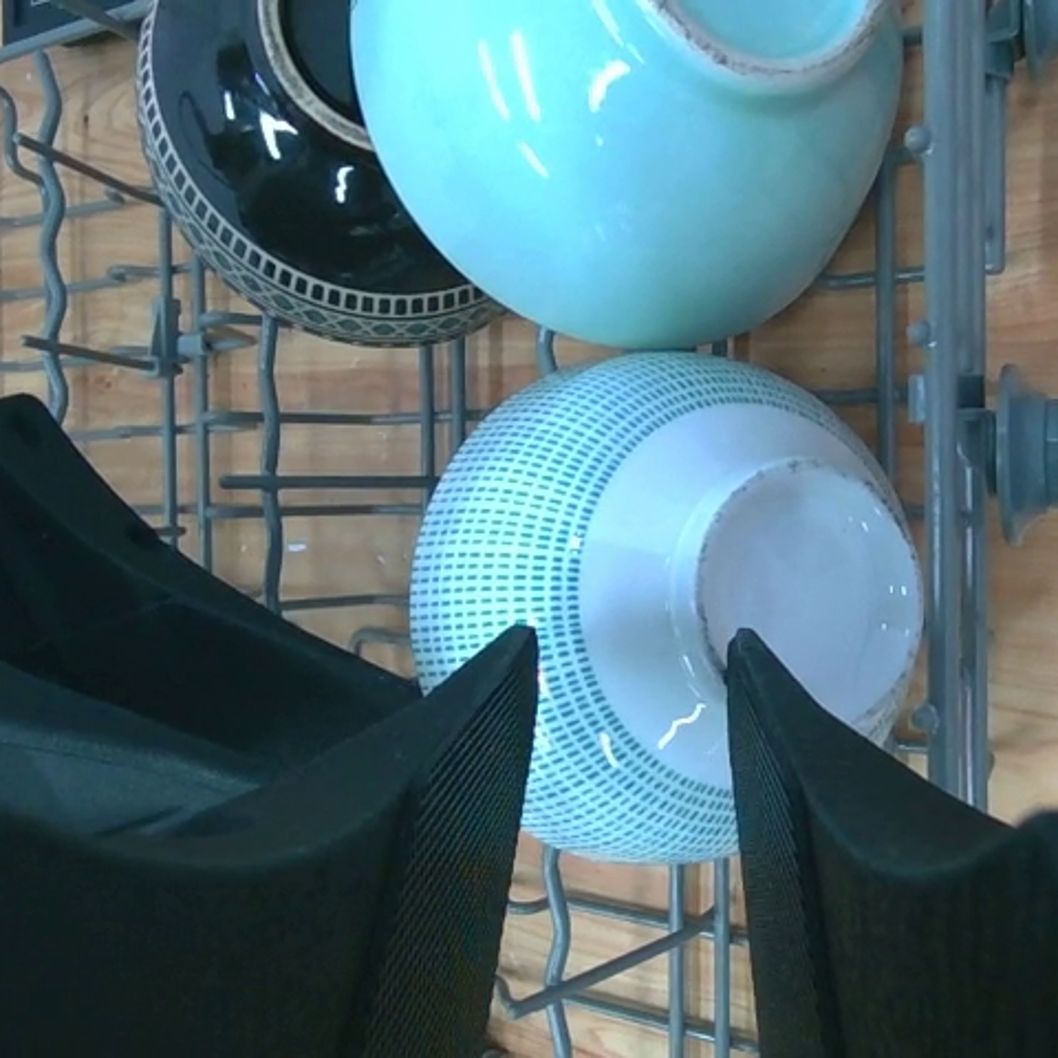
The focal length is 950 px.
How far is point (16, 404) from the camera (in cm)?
19.7
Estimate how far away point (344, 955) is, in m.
0.061
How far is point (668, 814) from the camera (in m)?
0.180
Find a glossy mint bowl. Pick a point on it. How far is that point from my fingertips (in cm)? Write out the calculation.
Where the fingertips would meet: pixel (629, 648), depth ≈ 14.9 cm
Glossy mint bowl: pixel (627, 142), depth ≈ 16.4 cm
Forward = object depth − fingertip depth = 16.4 − 14.9 = 1.5 cm
Right of the fingertips ≈ -0.1 cm
Down from the fingertips ≈ -8.5 cm
Total distance = √(forward² + right² + down²) = √(1.5² + (-0.1)² + (-8.5)²) = 8.6 cm
